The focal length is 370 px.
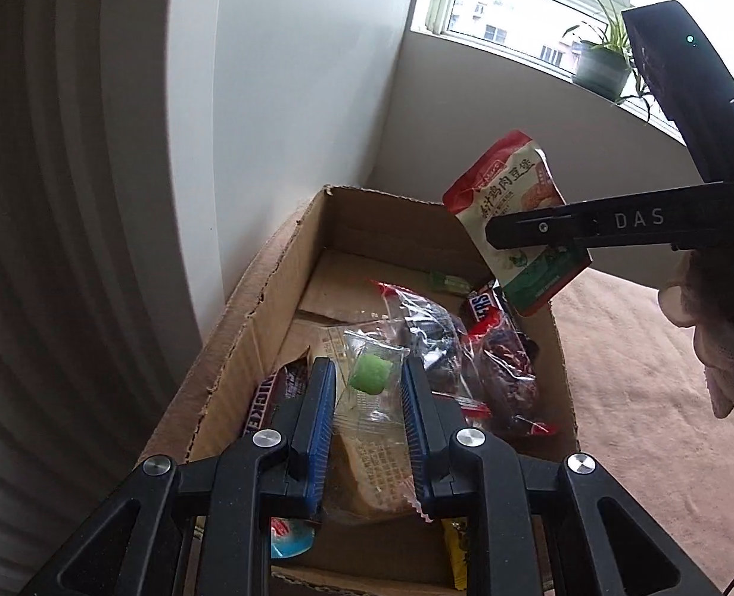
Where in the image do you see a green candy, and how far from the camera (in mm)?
[371, 374], 121 mm

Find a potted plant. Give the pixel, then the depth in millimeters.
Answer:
[605, 58], 542 millimeters

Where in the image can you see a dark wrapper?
[271,403]

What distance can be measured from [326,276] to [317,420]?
202 millimetres

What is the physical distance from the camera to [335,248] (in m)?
0.31

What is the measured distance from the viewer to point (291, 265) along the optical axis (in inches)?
8.84

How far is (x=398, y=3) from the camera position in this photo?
17.48 inches

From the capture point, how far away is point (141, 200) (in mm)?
139

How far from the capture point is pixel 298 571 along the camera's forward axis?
0.422 ft

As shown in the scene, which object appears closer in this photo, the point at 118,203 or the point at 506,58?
the point at 118,203

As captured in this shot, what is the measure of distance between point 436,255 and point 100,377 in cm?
32.3

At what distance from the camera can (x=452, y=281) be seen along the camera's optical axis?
0.30m

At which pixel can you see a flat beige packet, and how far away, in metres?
(376, 474), 0.147 metres

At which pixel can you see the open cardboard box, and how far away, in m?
(245, 331), 0.169 m

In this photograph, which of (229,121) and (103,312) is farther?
(103,312)

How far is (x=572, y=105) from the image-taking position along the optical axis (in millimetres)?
582

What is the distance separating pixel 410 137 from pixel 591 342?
584mm

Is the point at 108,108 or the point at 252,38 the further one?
the point at 252,38

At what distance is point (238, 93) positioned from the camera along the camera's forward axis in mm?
164

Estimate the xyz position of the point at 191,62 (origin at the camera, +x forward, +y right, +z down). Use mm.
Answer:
(109, -69, -91)

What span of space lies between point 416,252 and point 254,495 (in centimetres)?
26.0

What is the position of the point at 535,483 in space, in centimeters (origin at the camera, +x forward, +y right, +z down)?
(6.7, 3.7, 4.2)
